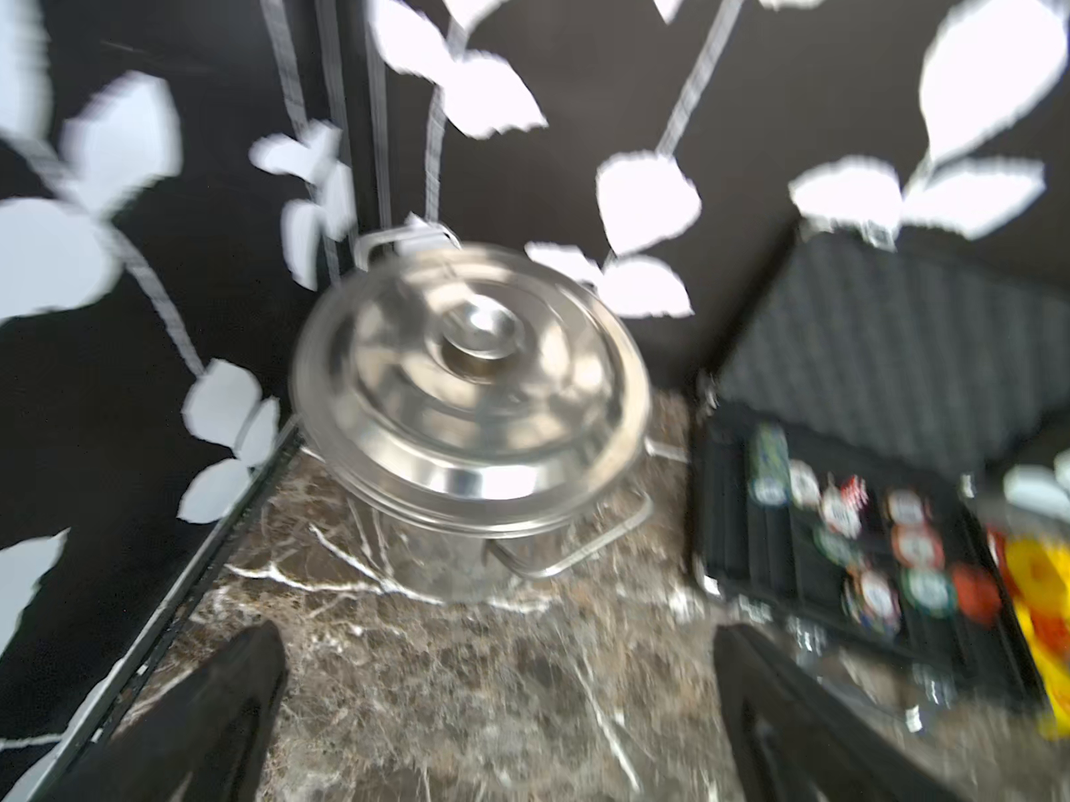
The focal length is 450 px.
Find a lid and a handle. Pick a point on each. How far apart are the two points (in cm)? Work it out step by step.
Lid: pixel (473, 382), depth ≈ 31.5 cm
Handle: pixel (643, 513), depth ≈ 45.9 cm
Difference in the image plane ≈ 20.7 cm
Depth difference = 45.9 - 31.5 = 14.4 cm
Distance = sqrt(difference in the image plane^2 + depth difference^2) = sqrt(20.7^2 + 14.4^2) = 25.2 cm
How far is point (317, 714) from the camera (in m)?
0.331
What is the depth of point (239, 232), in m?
0.364
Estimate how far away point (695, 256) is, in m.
0.476
